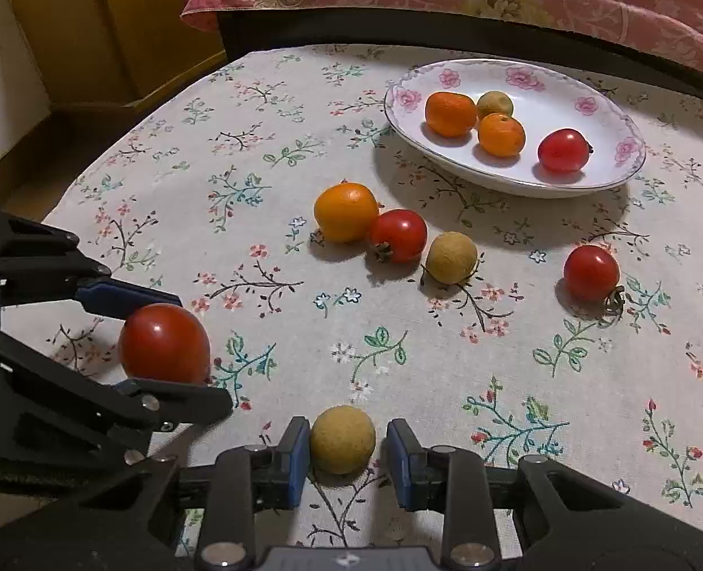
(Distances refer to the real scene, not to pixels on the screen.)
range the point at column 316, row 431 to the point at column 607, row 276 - 15.3 cm
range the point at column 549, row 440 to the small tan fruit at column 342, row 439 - 9.1 cm
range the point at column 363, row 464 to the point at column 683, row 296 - 20.2 cm
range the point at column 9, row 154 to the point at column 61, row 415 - 118.5 cm
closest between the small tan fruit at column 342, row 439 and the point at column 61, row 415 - The point at column 61, row 415
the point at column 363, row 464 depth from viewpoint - 14.5 cm
